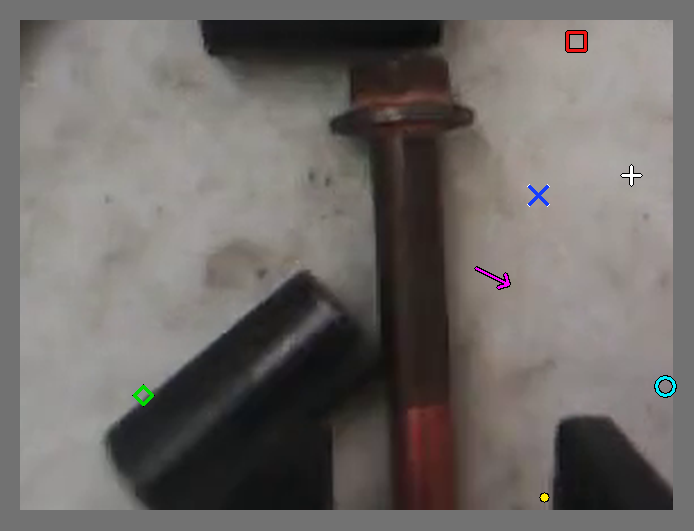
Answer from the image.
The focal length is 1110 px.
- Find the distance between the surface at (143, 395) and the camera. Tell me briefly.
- Around 16.2cm.
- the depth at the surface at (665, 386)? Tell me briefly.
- It's 16.1cm away.
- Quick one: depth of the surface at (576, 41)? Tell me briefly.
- The depth is 16.4cm.
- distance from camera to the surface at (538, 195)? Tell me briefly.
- 16.3cm from the camera.
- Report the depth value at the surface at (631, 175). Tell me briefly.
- I'd say 16.3cm.
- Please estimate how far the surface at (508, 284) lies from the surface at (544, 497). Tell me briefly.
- My estimate is 3.1cm.
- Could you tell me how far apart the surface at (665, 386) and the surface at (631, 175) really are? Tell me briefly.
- My estimate is 3.2cm.
